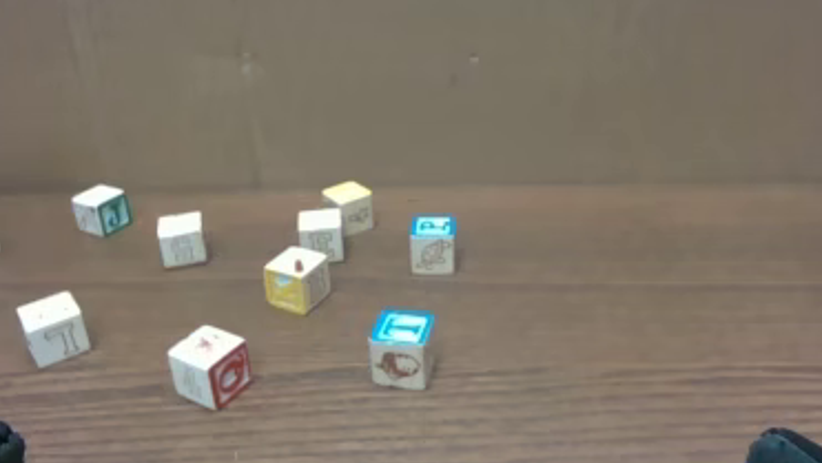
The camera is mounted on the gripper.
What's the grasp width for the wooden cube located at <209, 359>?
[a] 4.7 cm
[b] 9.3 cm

a

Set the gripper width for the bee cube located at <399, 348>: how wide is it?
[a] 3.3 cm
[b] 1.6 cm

a

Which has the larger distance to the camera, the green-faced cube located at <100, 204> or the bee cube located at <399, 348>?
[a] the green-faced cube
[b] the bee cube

a

